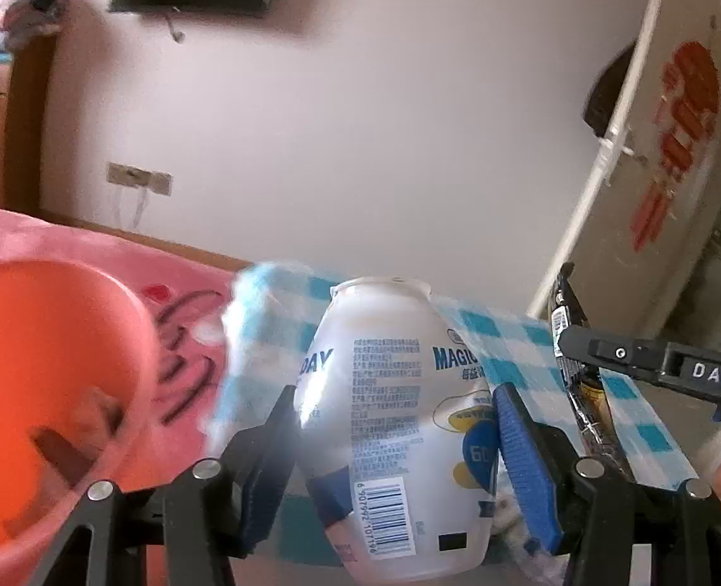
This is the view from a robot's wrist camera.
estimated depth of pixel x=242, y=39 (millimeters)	1208
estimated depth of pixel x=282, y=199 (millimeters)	1516
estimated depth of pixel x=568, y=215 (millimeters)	1523
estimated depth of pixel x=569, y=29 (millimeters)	1126
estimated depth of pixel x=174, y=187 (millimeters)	1486
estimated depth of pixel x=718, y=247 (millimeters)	2551
